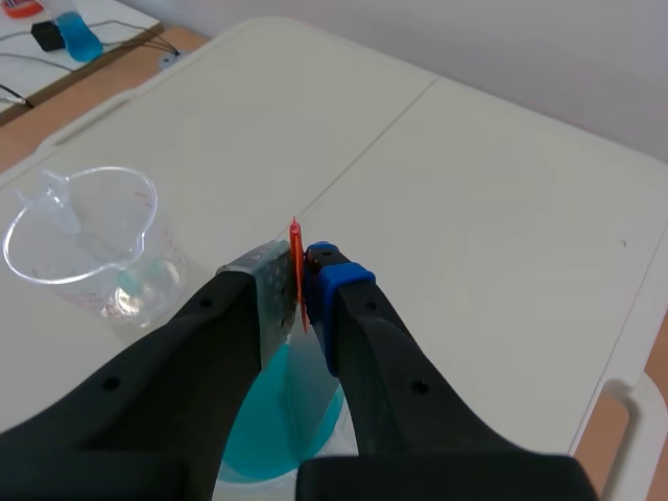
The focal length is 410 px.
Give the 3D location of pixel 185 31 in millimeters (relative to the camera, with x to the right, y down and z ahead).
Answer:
(-352, -492, 919)

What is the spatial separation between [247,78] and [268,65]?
3.3 cm

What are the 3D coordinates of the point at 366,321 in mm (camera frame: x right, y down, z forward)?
(5, 15, 84)

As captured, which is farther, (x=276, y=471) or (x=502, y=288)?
(x=502, y=288)

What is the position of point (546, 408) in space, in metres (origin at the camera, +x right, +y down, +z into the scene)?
(0.134, 0.104, 0.262)

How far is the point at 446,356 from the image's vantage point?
0.283 m

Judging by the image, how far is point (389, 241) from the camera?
33.8cm

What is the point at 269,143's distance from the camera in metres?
0.406

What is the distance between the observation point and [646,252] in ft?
1.056

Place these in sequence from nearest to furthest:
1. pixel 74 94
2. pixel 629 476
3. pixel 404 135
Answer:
pixel 629 476 → pixel 404 135 → pixel 74 94

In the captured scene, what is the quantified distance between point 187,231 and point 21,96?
0.725 m

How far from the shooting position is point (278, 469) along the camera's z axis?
0.720ft

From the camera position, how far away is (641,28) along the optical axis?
0.426m

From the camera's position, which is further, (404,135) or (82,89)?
(82,89)

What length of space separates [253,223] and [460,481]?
326 millimetres

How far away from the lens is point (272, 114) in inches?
16.93

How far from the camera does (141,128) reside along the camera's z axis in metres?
0.424

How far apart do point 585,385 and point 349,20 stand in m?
0.609

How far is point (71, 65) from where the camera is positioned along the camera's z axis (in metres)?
0.847

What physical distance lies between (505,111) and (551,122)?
0.151 feet

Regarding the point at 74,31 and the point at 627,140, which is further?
the point at 74,31

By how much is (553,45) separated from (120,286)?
534mm

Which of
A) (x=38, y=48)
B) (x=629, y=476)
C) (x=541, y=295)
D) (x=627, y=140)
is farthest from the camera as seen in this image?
(x=38, y=48)
